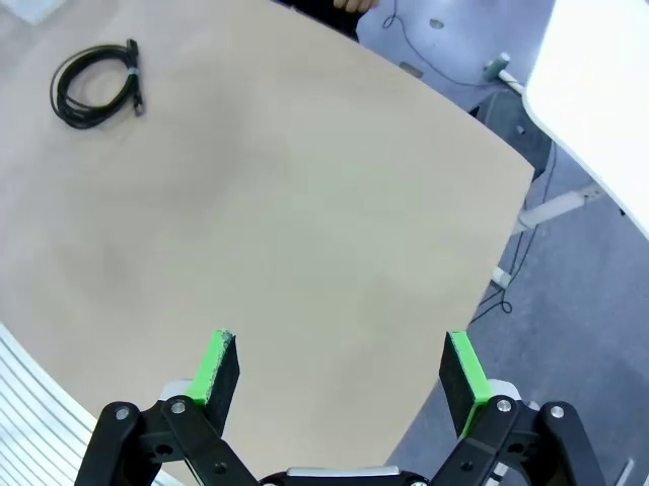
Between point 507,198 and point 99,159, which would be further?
point 507,198

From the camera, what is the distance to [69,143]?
391mm

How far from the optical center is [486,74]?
5.115 ft

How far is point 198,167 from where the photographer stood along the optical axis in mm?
407

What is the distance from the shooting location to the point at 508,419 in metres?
0.085

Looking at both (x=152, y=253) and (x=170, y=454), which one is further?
(x=152, y=253)

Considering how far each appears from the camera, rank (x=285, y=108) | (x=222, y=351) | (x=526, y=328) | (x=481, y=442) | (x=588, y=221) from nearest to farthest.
(x=481, y=442), (x=222, y=351), (x=285, y=108), (x=526, y=328), (x=588, y=221)

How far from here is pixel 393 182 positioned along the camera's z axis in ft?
1.423

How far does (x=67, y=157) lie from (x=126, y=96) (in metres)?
0.112

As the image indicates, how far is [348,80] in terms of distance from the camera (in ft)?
1.487

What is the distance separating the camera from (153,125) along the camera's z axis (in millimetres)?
410

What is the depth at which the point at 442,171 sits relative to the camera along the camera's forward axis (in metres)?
0.446

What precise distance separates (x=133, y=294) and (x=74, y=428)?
193 mm

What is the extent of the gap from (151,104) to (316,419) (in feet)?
1.424

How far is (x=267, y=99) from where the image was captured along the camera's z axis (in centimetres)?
43.3

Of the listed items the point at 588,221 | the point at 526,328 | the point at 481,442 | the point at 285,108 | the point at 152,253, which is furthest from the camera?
the point at 588,221

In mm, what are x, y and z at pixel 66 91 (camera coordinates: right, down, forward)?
(-358, -221, 384)

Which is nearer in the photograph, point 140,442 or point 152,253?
point 140,442

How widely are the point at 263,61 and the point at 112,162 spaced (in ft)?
0.779

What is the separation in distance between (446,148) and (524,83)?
5.358ft

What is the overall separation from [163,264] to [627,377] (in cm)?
213.5

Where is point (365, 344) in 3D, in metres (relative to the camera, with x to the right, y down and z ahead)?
(0.045, 0.103, 0.395)

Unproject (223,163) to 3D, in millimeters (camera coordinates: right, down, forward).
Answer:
(-119, -103, 412)
